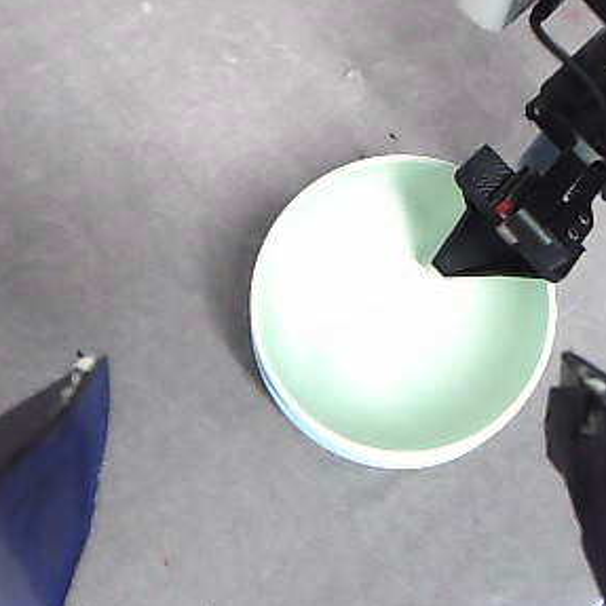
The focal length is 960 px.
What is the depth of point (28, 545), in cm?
10.3
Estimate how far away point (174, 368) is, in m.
0.491
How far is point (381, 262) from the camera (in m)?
0.508
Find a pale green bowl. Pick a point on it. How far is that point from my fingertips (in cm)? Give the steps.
Where the fingertips would meet: at (331, 389), depth ≈ 13.3 cm
Pale green bowl: at (393, 362), depth ≈ 48.6 cm
Forward = object depth - fingertip depth = 48.6 - 13.3 = 35.3 cm
Right of the fingertips ≈ 3.1 cm
Down from the fingertips ≈ 5.8 cm
Total distance = √(forward² + right² + down²) = √(35.3² + 3.1² + 5.8²) = 35.9 cm
